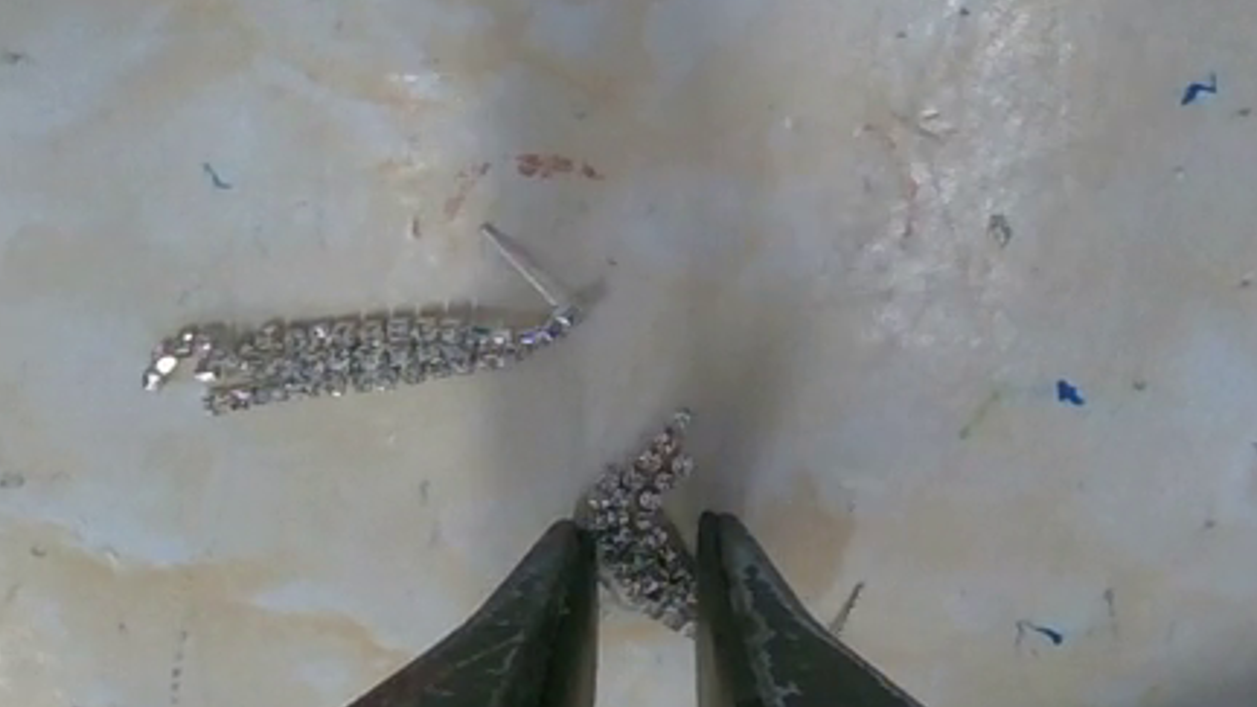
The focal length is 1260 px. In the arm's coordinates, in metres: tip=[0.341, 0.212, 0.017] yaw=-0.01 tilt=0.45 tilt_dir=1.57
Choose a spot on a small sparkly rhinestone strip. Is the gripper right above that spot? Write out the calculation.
Small sparkly rhinestone strip: at (638, 507)
Spot straight below the gripper: (642, 537)
Gap right in the image ≈ 0.000 m
Gap up in the image ≈ 0.004 m
Image right, in the arm's axes = (cos(yaw), sin(yaw)) = (cos(-0.01), sin(-0.01)) = (1.000, -0.010)
Image up, in the arm's axes = (-sin(yaw), cos(yaw)) = (0.010, 1.000)
Move = gap right * image right + gap up * image up = 0.000 * (1.000, -0.010) + 0.004 * (0.010, 1.000) = (0.000, 0.004) m
New position = tip + move = (0.341, 0.212) + (0.000, 0.004) = (0.341, 0.216) m
Distance to move = sqrt(0.000^2 + 0.004^2) = 0.004 m
Lined up (within 0.02 m)? 0.004 < 0.02, so yes
